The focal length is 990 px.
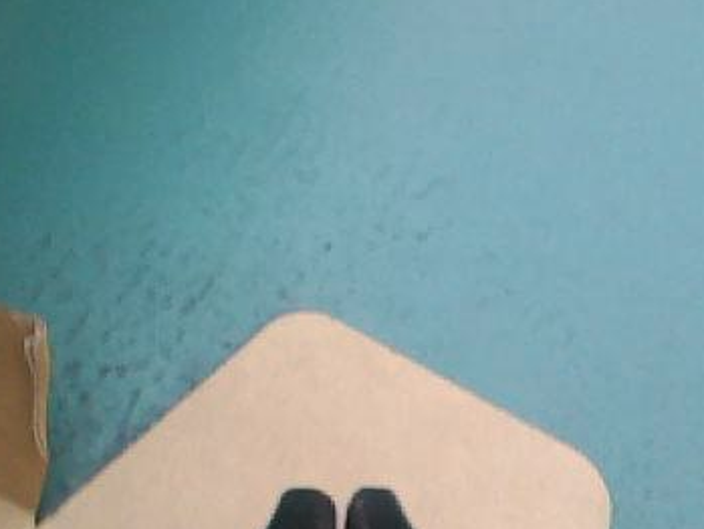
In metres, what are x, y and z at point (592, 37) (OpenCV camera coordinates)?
(0.088, -0.083, 0.373)

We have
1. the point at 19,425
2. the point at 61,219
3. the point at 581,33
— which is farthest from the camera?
the point at 581,33

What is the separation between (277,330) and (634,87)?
0.163 metres

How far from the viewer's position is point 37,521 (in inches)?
11.12

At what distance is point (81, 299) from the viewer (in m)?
0.305

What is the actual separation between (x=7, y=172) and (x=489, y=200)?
0.521ft

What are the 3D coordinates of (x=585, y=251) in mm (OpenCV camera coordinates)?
(80, -4, 346)

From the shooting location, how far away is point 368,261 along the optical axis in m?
0.329

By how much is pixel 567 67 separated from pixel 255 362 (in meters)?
0.160

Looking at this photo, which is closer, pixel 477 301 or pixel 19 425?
pixel 19 425

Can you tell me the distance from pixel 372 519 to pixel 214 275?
0.704ft

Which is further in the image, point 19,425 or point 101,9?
point 101,9

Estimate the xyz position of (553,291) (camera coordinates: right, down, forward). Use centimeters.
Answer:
(6.8, 0.9, 33.9)

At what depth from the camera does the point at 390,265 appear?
1.082 feet

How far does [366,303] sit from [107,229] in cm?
8.6

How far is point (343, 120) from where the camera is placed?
34.2cm

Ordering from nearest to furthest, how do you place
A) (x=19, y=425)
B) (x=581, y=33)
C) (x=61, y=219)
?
(x=19, y=425) < (x=61, y=219) < (x=581, y=33)

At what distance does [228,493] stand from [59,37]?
0.522 ft

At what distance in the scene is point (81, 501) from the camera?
286 millimetres

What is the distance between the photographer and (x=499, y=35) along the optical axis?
1.200 ft

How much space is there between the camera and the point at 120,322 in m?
0.305

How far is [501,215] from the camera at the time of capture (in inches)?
13.53
